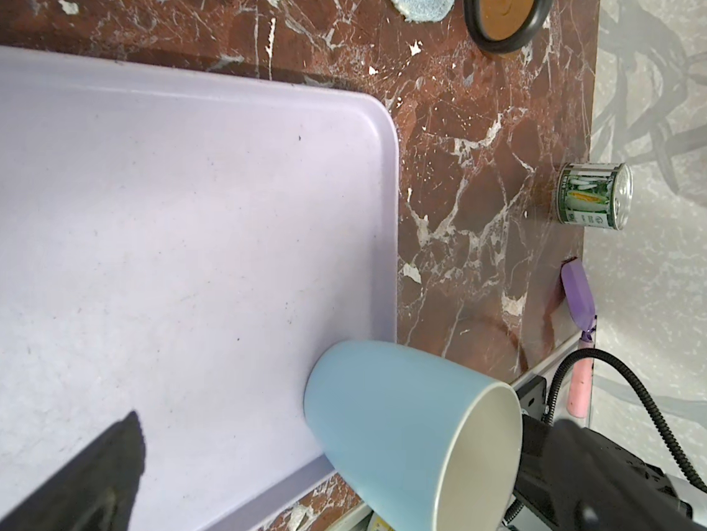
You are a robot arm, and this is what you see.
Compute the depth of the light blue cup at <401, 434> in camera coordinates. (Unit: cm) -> 19.3
